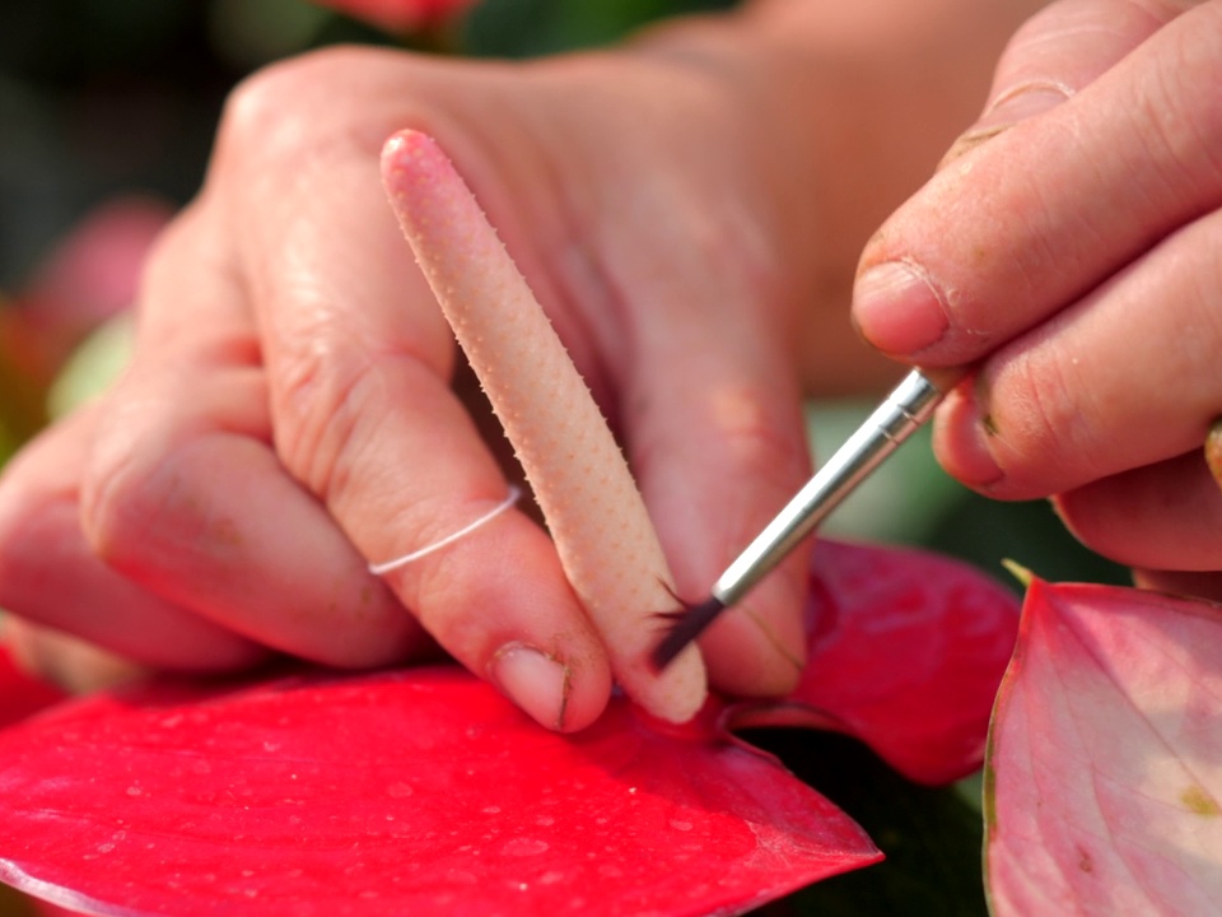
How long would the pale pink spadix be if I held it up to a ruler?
about 6.9cm

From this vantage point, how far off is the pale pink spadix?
about 23.3cm

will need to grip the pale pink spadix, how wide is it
about 1.0cm

